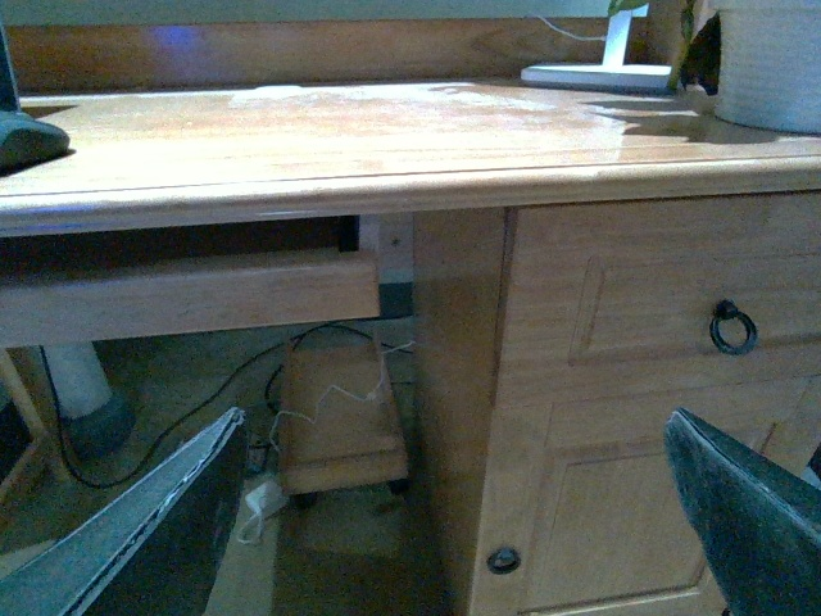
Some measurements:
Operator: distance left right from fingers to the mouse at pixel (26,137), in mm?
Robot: left: 280
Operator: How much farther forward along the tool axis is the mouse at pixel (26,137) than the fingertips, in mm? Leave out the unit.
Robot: 295
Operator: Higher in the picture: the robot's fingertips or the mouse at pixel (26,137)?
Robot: the mouse at pixel (26,137)
